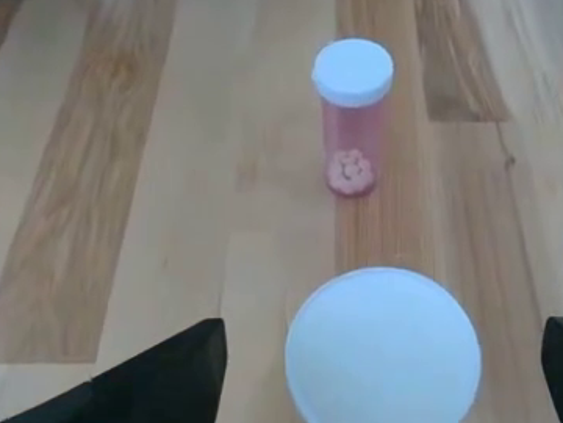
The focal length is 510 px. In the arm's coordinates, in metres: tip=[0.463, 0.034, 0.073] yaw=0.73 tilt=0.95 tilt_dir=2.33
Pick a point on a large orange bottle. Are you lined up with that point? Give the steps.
Large orange bottle: at (382, 370)
Going straight down, the gripper lands at: (383, 354)
Gap right in the image ≈ -0.001 m
Gap up in the image ≈ -0.004 m
Image right, in the arm's axes = (cos(yaw), sin(yaw)) = (cos(0.73), sin(0.73)) = (0.745, 0.667)
Image up, in the arm's axes = (-sin(yaw), cos(yaw)) = (-0.667, 0.745)
Move = gap right · image right + gap up · image up = -0.001 · (0.745, 0.667) + (-0.004) · (-0.667, 0.745) = (0.002, -0.004) m
Goal = tip + move = (0.463, 0.034) + (0.002, -0.004) = (0.465, 0.030) m
Length of the move = √(0.002² + (-0.004)²) = 0.004 m
Lined up (within 0.02 m)? 0.004 < 0.02, so yes
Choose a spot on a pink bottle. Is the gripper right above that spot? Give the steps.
Pink bottle: at (352, 118)
Going straight down, the gripper lands at: (383, 354)
Gap right in the image ≈ -0.006 m
Gap up in the image ≈ 0.090 m
Image right, in the arm's axes = (cos(yaw), sin(yaw)) = (cos(0.73), sin(0.73)) = (0.745, 0.667)
Image up, in the arm's axes = (-sin(yaw), cos(yaw)) = (-0.667, 0.745)
Move = gap right · image right + gap up · image up = -0.006 · (0.745, 0.667) + 0.090 · (-0.667, 0.745) = (-0.065, 0.063) m
Goal = tip + move = (0.463, 0.034) + (-0.065, 0.063) = (0.398, 0.097) m
Length of the move = √((-0.065)² + 0.063²) = 0.091 m
Lined up (within 0.02 m)? 0.091 ≥ 0.02, so no
